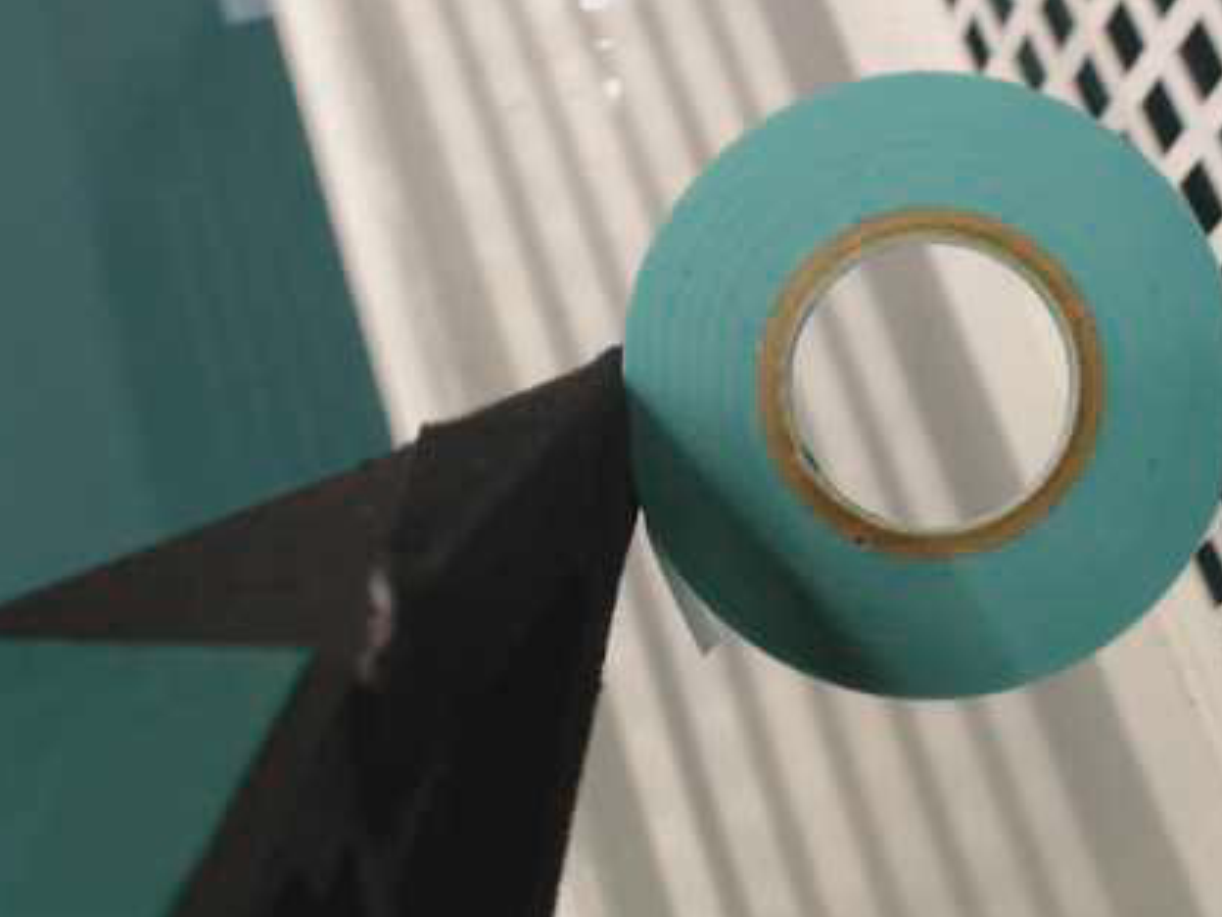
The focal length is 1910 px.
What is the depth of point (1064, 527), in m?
0.158
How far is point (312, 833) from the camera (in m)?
0.087
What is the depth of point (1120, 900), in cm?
31.8
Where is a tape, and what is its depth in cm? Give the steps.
Position in the image: (950, 157)
Edge pixels: (929, 74), (929, 695)
Apparent span = 695 - 74 = 621 px
Real span ≈ 5.1 cm
Depth = focal length · real span / apparent span = 1910 · 5.1 / 621 = 15.7 cm
